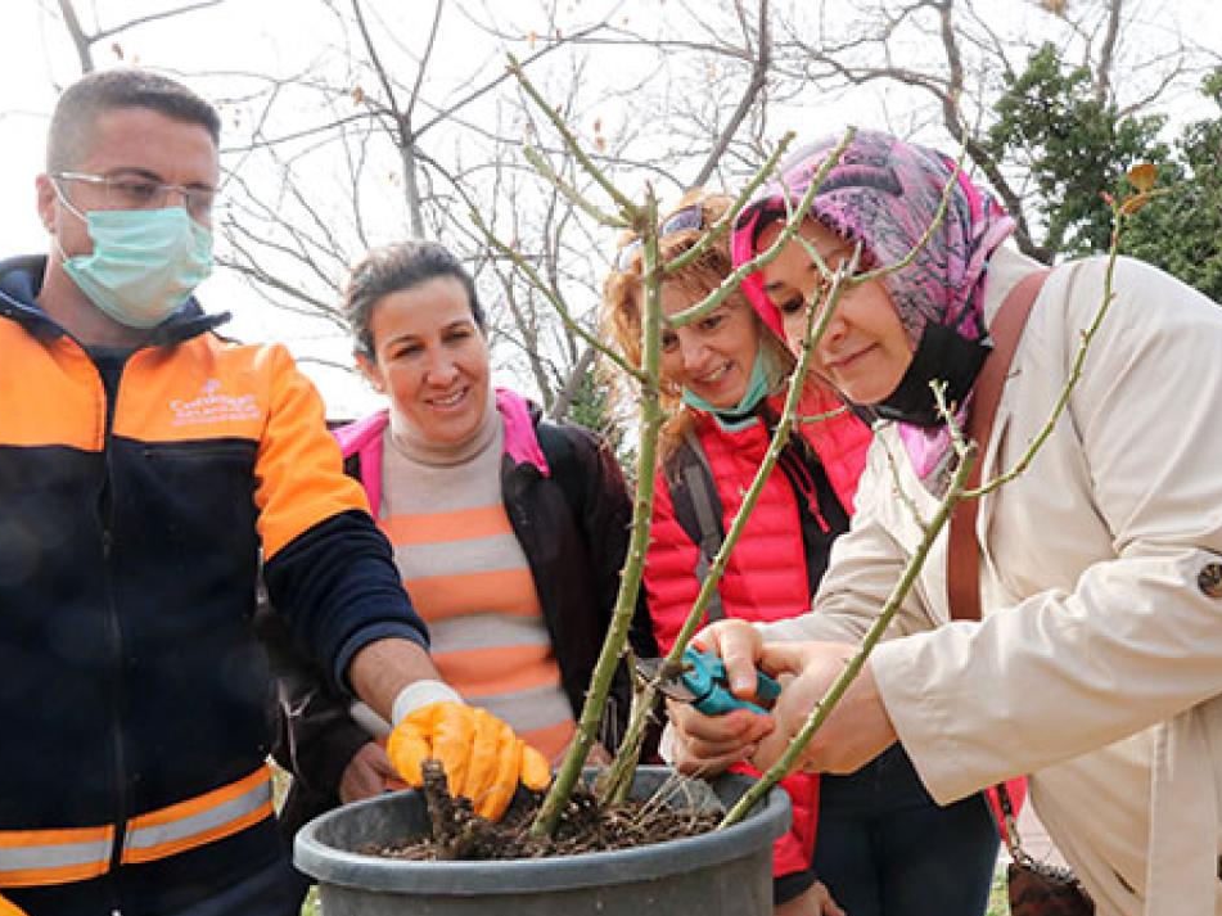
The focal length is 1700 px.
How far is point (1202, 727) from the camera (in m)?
1.278
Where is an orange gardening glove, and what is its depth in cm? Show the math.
Pixel: (468, 753)
Endpoints: (393, 727), (546, 781)
Size in the image = √((546 − 393)² + (781 − 727)²) = 162 px
Physical size ≈ 12.0 cm
Depth = focal length × physical size / size in the image = 1700 × 12.0 / 162 = 125.9 cm
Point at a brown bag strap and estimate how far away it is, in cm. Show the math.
Pixel: (968, 506)
Endpoints: (1013, 857), (1022, 280)
Size in the image = √((1022 − 1013)² + (857 − 280)²) = 577 px
Physical size ≈ 48.0 cm
Depth = focal length × physical size / size in the image = 1700 × 48.0 / 577 = 141.4 cm
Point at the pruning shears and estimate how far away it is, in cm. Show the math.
Pixel: (704, 682)
Endpoints: (634, 664), (774, 700)
Size in the image = √((774 − 634)² + (700 − 664)²) = 145 px
Physical size ≈ 10.6 cm
Depth = focal length × physical size / size in the image = 1700 × 10.6 / 145 = 124.3 cm
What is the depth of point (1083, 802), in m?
1.358
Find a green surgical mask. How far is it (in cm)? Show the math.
Pixel: (140, 262)
Endpoints: (68, 276), (210, 251)
Size in the image = √((210 − 68)² + (276 − 251)²) = 144 px
Physical size ≈ 14.5 cm
Depth = focal length × physical size / size in the image = 1700 × 14.5 / 144 = 171.2 cm
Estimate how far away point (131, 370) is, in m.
1.615
